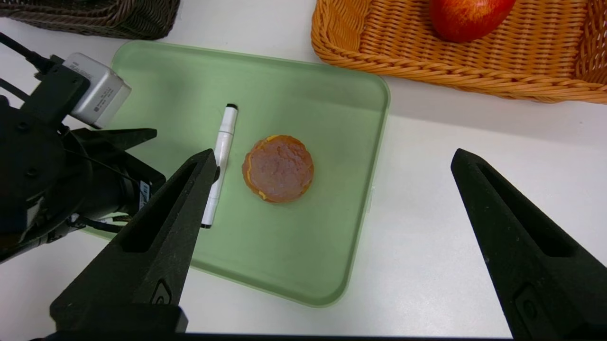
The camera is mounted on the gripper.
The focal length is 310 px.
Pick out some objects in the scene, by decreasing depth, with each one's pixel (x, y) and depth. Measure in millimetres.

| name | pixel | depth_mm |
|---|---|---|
| white marker pen | [225, 135] | 374 |
| green tray | [302, 250] | 346 |
| orange wicker basket | [547, 51] | 321 |
| round brown pastry | [278, 168] | 309 |

